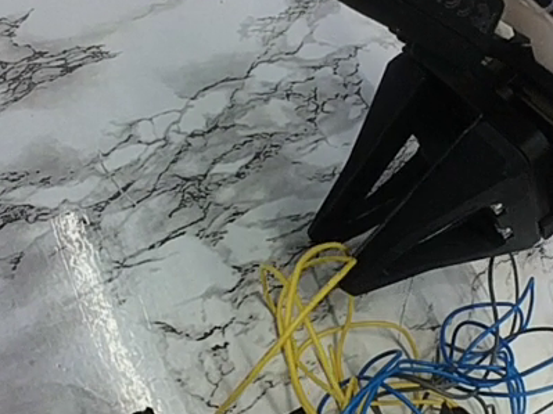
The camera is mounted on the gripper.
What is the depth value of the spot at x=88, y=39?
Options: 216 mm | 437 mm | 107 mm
216 mm
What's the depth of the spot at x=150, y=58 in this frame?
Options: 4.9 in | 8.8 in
8.8 in
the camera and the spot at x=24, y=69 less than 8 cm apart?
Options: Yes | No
No
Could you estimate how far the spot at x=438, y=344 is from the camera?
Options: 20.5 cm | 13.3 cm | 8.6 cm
20.5 cm
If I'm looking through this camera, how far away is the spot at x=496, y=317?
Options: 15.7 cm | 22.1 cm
22.1 cm
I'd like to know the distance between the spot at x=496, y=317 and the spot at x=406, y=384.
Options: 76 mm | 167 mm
76 mm
